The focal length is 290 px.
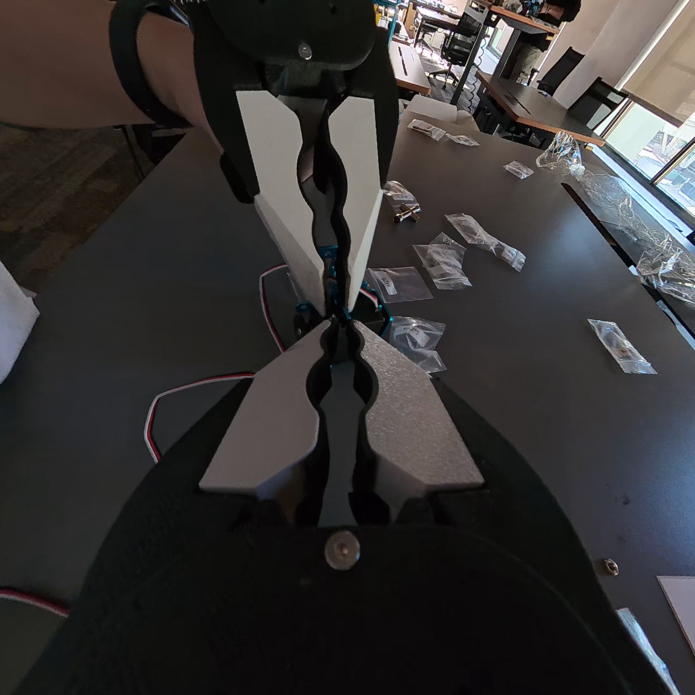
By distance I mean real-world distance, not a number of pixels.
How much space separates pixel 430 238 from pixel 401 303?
12.0 cm

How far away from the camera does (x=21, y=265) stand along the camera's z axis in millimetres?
1340

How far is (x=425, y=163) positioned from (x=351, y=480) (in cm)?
46.6

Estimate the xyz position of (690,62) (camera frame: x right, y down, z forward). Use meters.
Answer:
(3.487, -2.895, 2.965)

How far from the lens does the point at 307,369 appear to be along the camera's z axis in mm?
99

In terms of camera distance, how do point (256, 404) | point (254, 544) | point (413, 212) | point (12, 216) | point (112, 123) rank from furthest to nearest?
1. point (12, 216)
2. point (413, 212)
3. point (112, 123)
4. point (256, 404)
5. point (254, 544)

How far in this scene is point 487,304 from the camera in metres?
0.279

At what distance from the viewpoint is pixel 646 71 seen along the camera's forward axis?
3.335 m

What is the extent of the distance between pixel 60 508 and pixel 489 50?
280.42 inches

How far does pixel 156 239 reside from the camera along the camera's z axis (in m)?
0.234

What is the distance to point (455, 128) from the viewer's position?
57.5 cm

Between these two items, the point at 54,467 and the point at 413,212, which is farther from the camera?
the point at 413,212

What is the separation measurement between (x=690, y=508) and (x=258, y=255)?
36.7 centimetres

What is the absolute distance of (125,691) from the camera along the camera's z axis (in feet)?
0.121

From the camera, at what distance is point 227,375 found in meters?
0.181

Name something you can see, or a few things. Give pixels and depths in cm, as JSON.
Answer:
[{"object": "bracket", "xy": [387, 319], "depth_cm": 17.4}, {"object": "metal cross wrench", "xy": [406, 212], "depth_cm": 32.9}]

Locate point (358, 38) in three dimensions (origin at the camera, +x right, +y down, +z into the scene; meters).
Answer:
(0.005, -0.139, 0.131)

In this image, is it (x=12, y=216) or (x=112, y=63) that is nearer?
(x=112, y=63)
